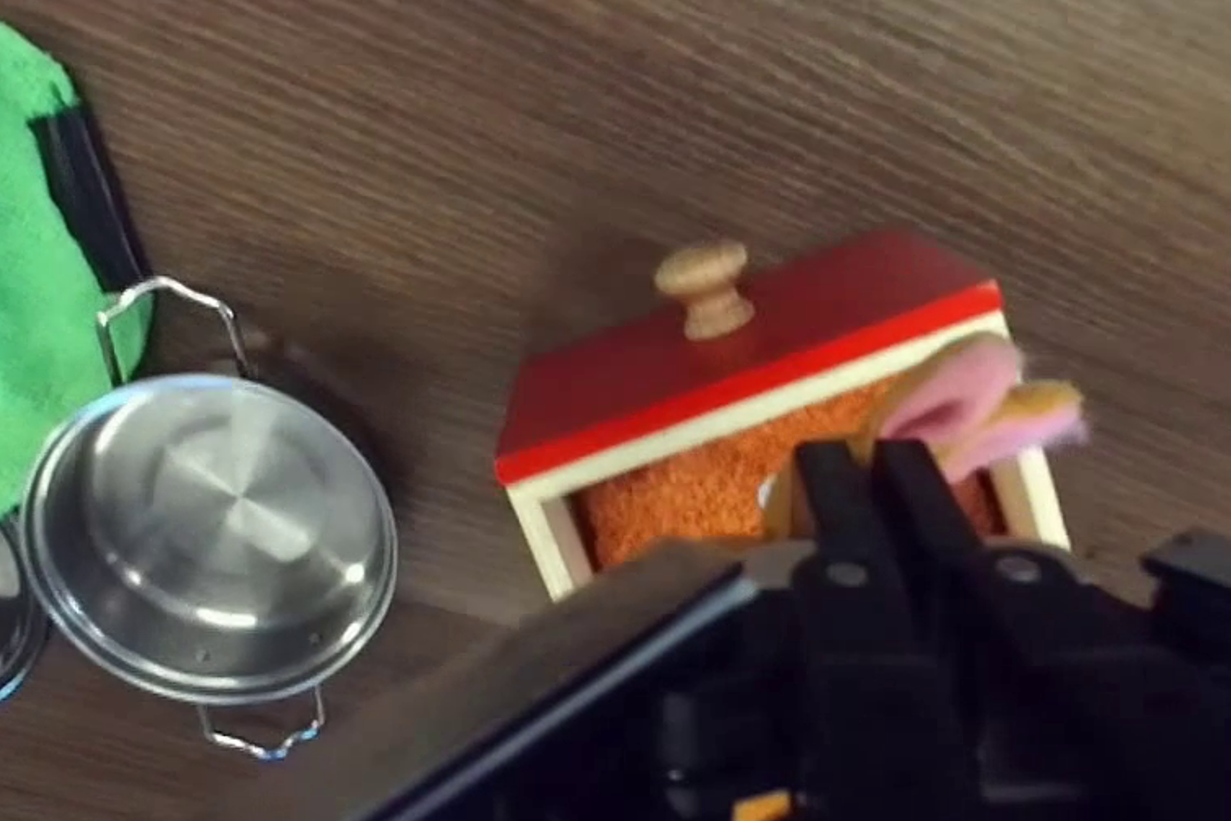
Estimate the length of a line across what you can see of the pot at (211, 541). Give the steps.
True size ≈ 9.4 cm
Edge pixels: (109, 670), (294, 397)
Size in the image = √((294 - 109)² + (670 - 397)²) = 330 px
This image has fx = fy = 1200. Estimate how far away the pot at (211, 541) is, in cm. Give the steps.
Depth = focal length × true size / size in the image = 1200 × 9.4 / 330 = 34.2 cm
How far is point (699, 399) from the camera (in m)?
0.25
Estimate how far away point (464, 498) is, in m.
0.36
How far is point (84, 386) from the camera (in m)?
0.34
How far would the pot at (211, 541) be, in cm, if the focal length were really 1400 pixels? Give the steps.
Depth = focal length × true size / size in the image = 1400 × 9.4 / 330 = 39.9 cm
